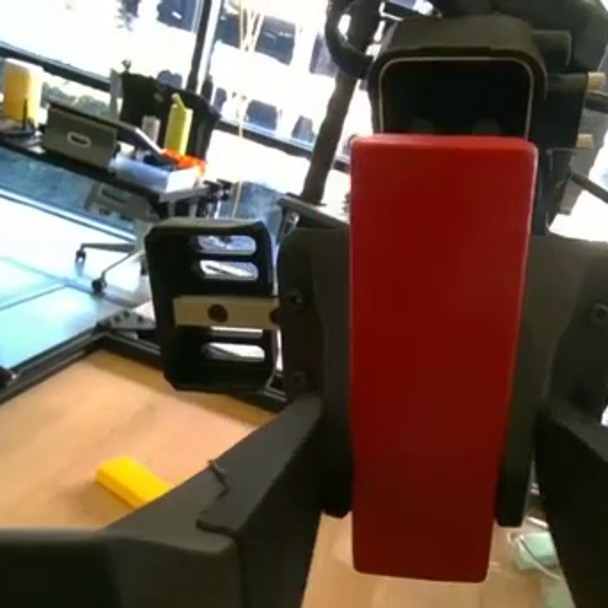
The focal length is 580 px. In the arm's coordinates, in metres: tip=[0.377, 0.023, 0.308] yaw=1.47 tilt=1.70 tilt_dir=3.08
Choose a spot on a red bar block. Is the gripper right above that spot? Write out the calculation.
Red bar block: at (440, 187)
Where the gripper would land: (386, 550)
Error right in the image ≈ -0.016 m (measured parallel to the ground, though from here the point appears right of the landing spot)
Error up in the image ≈ -0.020 m (measured parallel to the ground, though from here the point appears above the landing spot)
Image right, in the arm's axes = (cos(yaw), sin(yaw)) = (cos(1.47), sin(1.47)) = (0.101, 0.995)
Image up, in the arm's axes = (-sin(yaw), cos(yaw)) = (-0.995, 0.101)
Move = error right × image right + error up × image up = -0.016 × (0.101, 0.995) + (-0.020) × (-0.995, 0.101) = (0.018, -0.018) m
New position = tip + move = (0.377, 0.023) + (0.018, -0.018) = (0.395, 0.005) m
Distance to move = √(0.018² + (-0.018)²) = 0.025 m
Lined up (within 0.02 m)? 0.025 ≥ 0.02, so no
